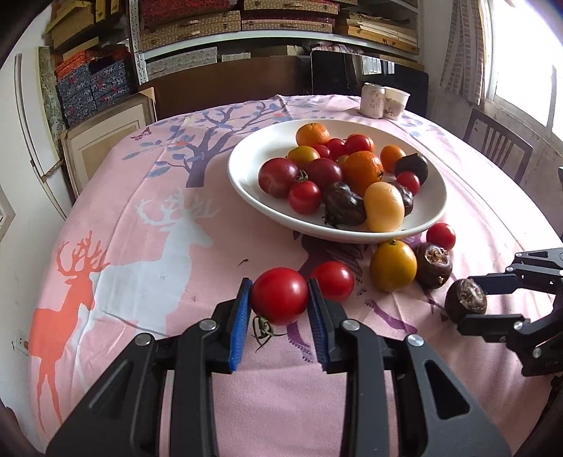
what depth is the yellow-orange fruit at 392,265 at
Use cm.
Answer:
about 13.0 centimetres
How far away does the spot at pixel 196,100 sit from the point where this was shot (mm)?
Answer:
about 948 millimetres
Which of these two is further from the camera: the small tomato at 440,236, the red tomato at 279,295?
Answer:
the small tomato
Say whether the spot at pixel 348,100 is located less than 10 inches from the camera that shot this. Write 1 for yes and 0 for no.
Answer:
0
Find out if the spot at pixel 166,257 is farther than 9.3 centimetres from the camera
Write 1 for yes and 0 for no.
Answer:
1
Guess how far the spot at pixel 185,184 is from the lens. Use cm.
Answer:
about 25.6 centimetres
